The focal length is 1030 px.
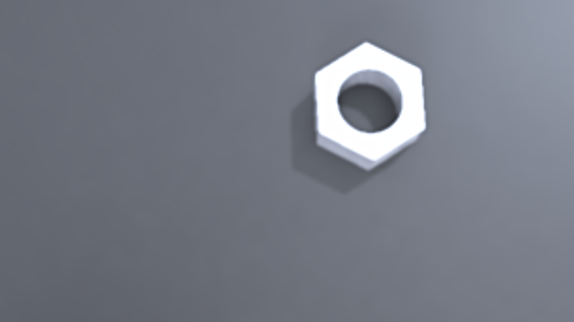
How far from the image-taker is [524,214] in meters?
0.197

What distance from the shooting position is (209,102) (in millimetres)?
200

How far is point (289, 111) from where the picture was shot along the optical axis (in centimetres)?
20.0

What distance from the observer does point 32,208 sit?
19.5 centimetres

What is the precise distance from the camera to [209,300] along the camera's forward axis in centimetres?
19.2

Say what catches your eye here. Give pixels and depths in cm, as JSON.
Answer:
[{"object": "nut", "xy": [383, 77], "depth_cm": 19.5}, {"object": "plate", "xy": [272, 313], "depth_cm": 19.2}]

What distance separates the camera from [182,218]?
195 mm

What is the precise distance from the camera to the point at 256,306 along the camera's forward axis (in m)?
0.192

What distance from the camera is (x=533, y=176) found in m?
0.199
